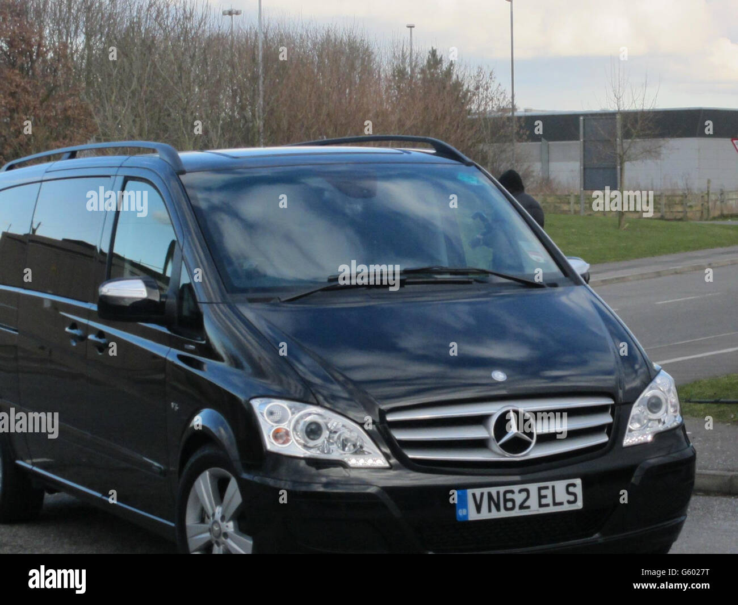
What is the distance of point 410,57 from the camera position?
49906mm

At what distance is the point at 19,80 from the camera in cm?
3019

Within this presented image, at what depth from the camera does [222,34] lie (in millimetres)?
41250

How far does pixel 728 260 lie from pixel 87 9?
2279 cm

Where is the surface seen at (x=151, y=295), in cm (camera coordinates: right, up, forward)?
(-90, 3, 506)

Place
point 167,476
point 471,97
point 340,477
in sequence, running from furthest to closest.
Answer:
point 471,97
point 167,476
point 340,477

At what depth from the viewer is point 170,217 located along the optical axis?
5.29 metres

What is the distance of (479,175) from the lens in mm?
6055

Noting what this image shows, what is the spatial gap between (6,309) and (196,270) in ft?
7.47

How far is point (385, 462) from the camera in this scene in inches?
164

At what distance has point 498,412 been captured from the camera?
426 centimetres

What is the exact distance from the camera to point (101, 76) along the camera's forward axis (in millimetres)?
38250

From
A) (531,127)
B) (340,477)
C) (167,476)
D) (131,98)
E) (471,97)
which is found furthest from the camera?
(531,127)

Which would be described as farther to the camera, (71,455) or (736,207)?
(736,207)

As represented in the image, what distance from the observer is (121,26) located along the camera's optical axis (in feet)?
131

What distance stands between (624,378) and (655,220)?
42.0m

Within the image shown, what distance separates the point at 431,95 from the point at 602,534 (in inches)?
1631

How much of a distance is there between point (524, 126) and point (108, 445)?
64726 mm

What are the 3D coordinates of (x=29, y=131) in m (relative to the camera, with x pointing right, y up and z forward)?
(-7.86, 3.96, 28.41)

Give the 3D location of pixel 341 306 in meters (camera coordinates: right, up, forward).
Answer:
(-0.11, -0.02, 4.76)

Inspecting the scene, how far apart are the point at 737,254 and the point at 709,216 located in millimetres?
28627

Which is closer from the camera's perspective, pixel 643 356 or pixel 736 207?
pixel 643 356
